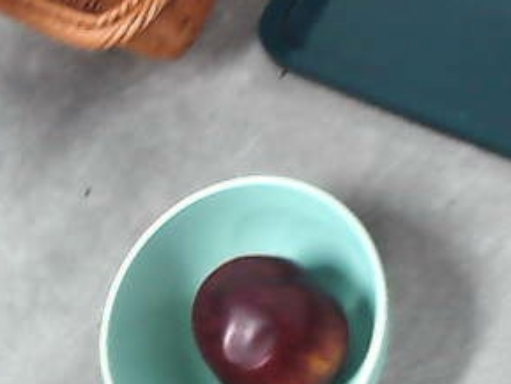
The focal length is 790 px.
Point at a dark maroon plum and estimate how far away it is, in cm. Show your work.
Pixel: (273, 335)
Edges: (221, 380), (316, 284)
Apparent span = sqrt((316 - 221)**2 + (380 - 284)**2) = 135 px
Physical span ~ 5.2 cm
Distance from the camera = focal length * physical span / apparent span = 790 * 5.2 / 135 = 30.4 cm
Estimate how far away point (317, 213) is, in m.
0.33
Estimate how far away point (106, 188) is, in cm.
42.4
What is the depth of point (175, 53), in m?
0.43
